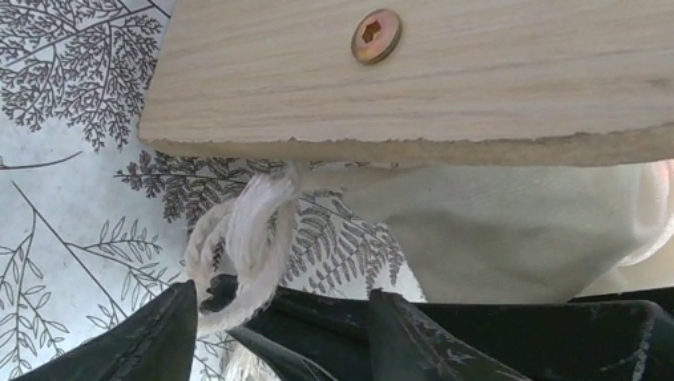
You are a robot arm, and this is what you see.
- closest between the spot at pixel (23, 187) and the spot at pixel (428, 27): The spot at pixel (428, 27)
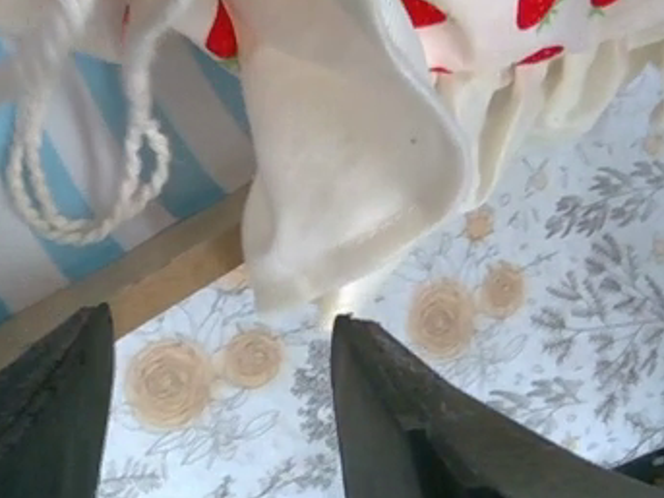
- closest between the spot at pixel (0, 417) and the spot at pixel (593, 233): The spot at pixel (0, 417)
